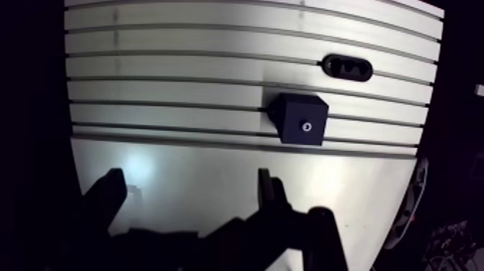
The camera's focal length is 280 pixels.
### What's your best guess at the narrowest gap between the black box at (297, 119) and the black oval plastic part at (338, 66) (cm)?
4.5

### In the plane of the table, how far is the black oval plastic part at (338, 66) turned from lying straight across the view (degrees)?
5

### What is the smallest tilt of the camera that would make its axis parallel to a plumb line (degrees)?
20

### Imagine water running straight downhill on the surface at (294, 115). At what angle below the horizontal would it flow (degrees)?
2

